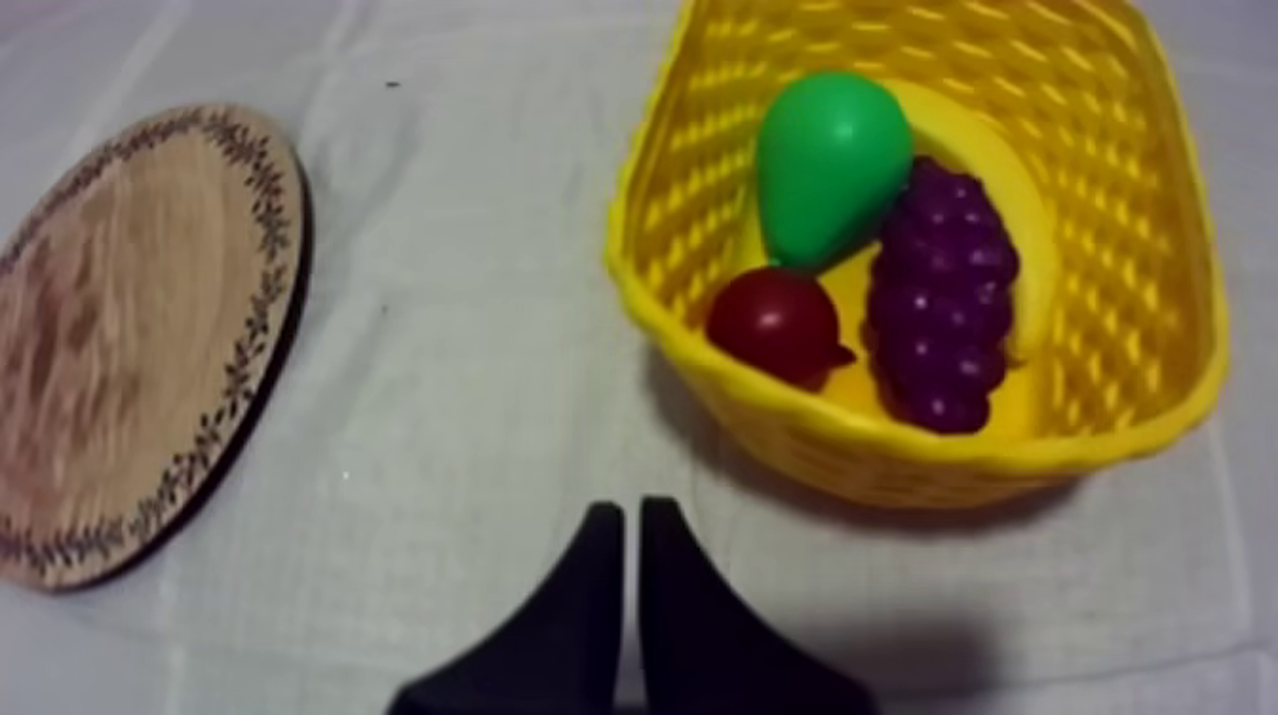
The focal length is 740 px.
4.5 cm wide hole, the green pear near 828,162 pass or not
Answer yes or no.
Answer:
No
How far does the camera sit from the green pear near 828,162? Reply in plain English.
Answer:
Depth: 26.2 cm.
